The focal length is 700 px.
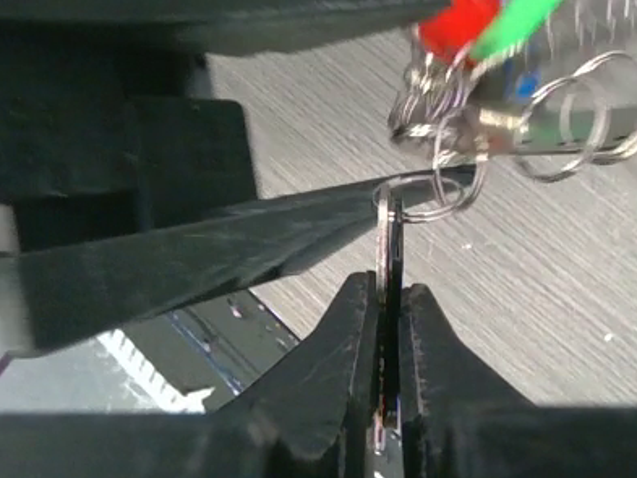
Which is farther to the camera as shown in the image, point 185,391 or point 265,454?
point 185,391

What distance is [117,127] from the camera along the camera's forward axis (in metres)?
0.186

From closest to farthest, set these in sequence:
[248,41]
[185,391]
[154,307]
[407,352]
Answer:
[407,352] → [154,307] → [248,41] → [185,391]

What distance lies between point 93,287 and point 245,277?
4.5 centimetres

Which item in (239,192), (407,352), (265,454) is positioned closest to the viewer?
(265,454)

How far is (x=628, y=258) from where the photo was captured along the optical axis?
292mm

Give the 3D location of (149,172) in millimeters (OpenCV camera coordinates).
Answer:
(-44, -18, 192)

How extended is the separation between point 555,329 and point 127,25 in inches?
9.31

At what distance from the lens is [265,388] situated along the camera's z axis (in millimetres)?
90

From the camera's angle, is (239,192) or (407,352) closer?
(407,352)

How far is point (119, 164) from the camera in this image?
7.31 inches

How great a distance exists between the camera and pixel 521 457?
3.2cm

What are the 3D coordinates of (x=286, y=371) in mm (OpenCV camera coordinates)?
(-4, 18, 95)

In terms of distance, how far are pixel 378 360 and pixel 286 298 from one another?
0.311 metres

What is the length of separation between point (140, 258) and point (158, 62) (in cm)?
6.7

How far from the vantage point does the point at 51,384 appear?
569 millimetres

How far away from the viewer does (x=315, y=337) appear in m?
0.108

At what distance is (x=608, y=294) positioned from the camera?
0.301 m

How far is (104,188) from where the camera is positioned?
18.2cm

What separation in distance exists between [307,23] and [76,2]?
0.055 meters

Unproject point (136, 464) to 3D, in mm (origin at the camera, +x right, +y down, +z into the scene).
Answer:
(-8, 11, 34)

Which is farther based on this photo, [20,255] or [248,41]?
[248,41]

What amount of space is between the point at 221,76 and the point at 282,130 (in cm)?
5.0
